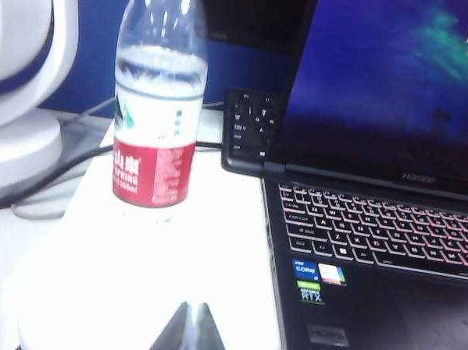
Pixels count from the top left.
How far does the hand need to go straight ahead to be even with the white fan at (x=12, y=69)?
1. 193 centimetres
2. 54 centimetres
3. 103 centimetres
4. 29 centimetres
4. 29 centimetres
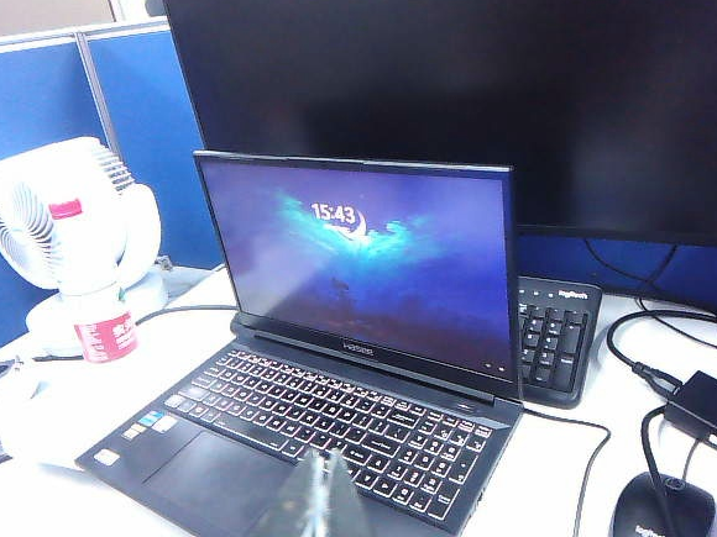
How far does the hand need to go straight ahead to be even with the mouse at (x=664, y=510)?
1. 18 centimetres
2. 30 centimetres
3. 52 centimetres
1. 18 centimetres
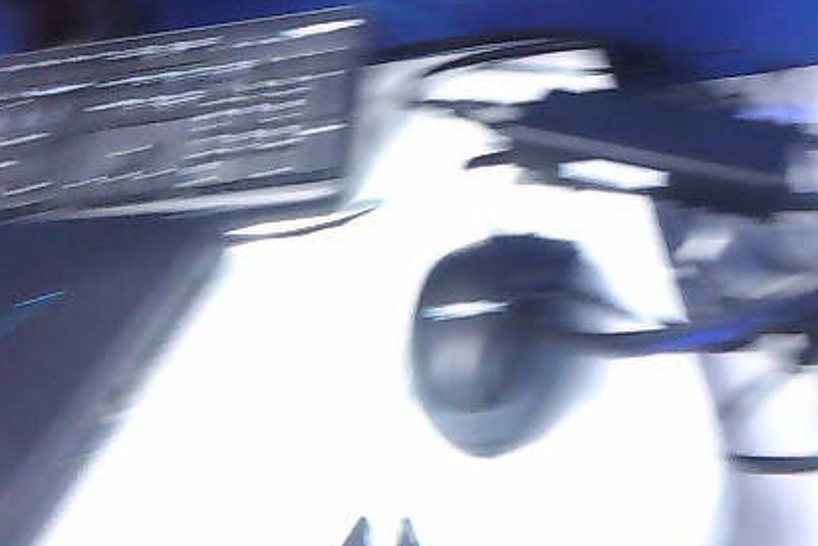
How far does the hand need to go straight ahead to be even with the mouse at (x=495, y=346)?
1. 10 centimetres
2. 7 centimetres
3. 5 centimetres
4. 14 centimetres
4. 14 centimetres
